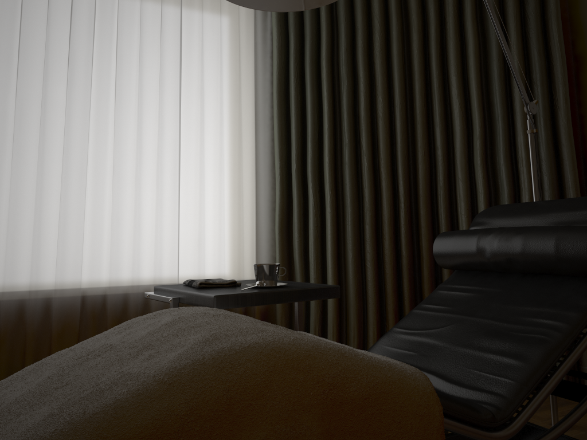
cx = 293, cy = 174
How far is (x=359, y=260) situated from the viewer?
259 centimetres

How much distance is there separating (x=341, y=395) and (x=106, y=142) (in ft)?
6.63

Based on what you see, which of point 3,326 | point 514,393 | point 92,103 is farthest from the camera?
point 92,103

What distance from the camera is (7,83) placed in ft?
7.71

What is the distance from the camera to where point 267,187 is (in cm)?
288

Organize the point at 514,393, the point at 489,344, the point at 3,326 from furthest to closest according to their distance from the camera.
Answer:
the point at 3,326, the point at 489,344, the point at 514,393

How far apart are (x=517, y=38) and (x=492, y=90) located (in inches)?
10.9

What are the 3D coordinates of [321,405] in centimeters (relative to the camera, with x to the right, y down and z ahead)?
(5, 38, 83)

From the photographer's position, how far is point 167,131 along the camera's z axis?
266 centimetres

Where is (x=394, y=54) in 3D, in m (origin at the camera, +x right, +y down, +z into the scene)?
(0.54, -0.64, 2.69)

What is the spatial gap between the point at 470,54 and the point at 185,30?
4.99 ft

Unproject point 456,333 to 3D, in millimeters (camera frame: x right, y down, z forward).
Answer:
(452, 440, 1403)

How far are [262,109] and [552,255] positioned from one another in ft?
6.24

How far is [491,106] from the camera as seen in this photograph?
254 centimetres

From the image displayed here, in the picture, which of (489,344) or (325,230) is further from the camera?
(325,230)

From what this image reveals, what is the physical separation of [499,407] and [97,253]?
194cm

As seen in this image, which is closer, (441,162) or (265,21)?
(441,162)

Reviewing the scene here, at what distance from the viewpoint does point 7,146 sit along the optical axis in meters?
2.33

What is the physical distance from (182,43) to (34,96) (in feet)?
2.62

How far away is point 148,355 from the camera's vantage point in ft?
2.91

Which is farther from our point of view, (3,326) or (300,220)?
(300,220)

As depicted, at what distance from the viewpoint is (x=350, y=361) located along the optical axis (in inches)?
35.2

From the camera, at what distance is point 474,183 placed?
2572 mm
